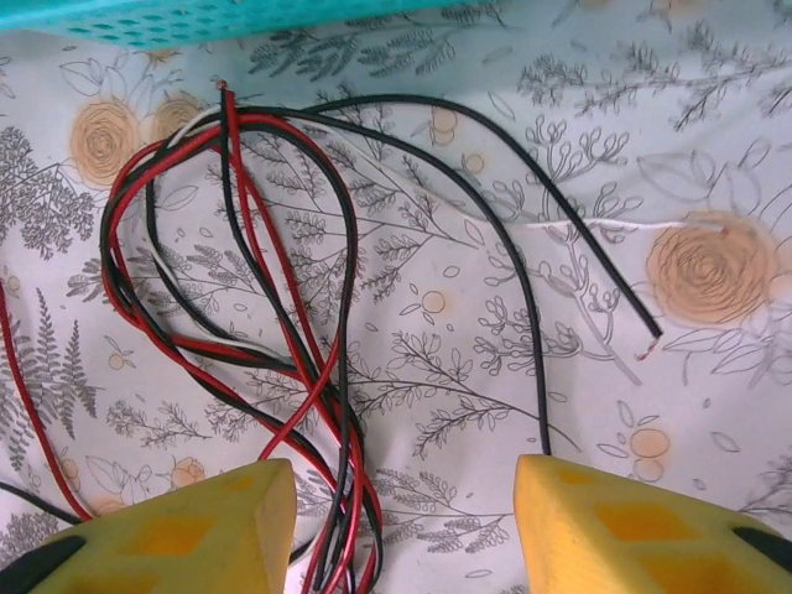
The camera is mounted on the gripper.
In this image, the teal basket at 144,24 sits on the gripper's left.
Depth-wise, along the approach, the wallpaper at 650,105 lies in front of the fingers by 11 cm.
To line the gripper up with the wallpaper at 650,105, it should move 9 cm right and 6 cm up.
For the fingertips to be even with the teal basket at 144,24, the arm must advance 11 cm.
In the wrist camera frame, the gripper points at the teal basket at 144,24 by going up.
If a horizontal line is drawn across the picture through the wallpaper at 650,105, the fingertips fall below it.
